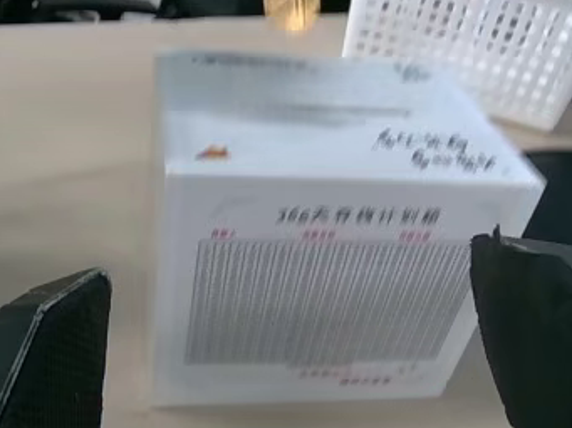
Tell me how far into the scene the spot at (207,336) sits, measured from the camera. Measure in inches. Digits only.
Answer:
13.0
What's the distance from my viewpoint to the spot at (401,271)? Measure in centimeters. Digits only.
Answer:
33.1
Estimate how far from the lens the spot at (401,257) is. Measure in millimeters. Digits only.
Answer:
327
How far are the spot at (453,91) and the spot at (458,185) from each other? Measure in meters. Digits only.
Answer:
0.093
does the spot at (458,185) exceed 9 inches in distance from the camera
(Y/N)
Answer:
Y
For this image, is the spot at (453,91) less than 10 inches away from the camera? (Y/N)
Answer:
N
